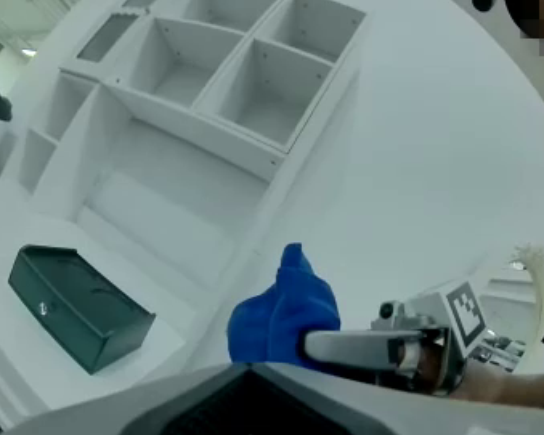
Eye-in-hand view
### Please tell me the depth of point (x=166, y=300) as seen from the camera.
Close to 651 millimetres.

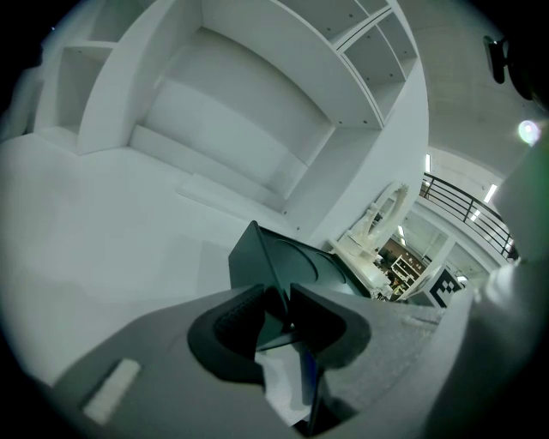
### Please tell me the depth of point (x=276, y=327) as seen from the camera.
Close to 94 millimetres.

